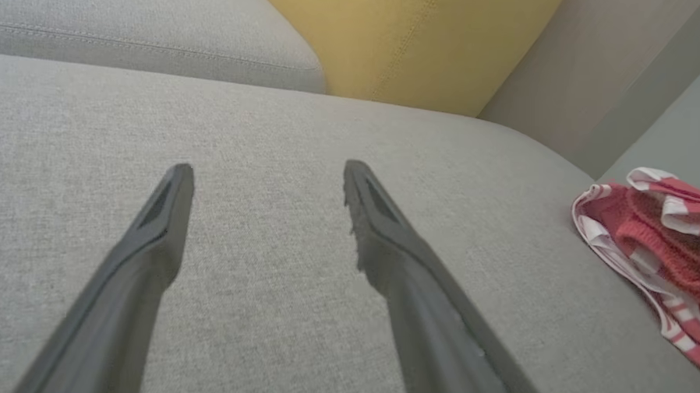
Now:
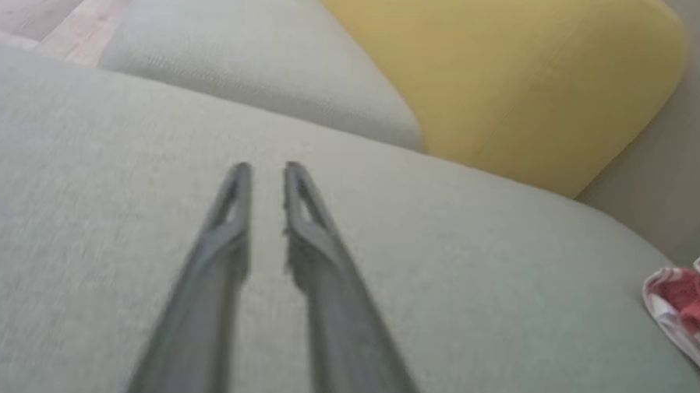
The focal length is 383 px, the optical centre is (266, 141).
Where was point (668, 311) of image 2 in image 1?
[601, 233]
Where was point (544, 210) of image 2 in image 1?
[459, 138]
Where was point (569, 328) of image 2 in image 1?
[513, 287]
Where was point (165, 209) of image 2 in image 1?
out of view
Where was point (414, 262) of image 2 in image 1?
[320, 255]
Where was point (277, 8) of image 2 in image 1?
out of view
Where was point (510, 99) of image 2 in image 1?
[411, 19]
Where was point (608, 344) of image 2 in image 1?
[555, 294]
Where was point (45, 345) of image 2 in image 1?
out of view
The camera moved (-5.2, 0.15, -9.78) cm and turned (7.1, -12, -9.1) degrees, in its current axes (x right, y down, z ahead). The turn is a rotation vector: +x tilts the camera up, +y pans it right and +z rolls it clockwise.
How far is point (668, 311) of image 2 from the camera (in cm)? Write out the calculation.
In image 1: (601, 233)
Lens distortion: too large to triangulate
Depth ≈ 32.9 cm
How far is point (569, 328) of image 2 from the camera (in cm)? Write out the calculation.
In image 1: (513, 287)
Lens distortion: too large to triangulate
Depth ≈ 28.2 cm
